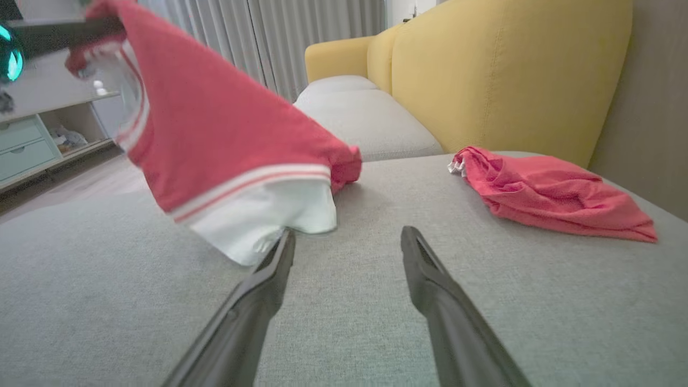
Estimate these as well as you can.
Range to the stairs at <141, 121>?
The camera can't see the stairs from here.

which is nearer, the surface at <617, 47> or the garment at <226, 134>
the garment at <226, 134>

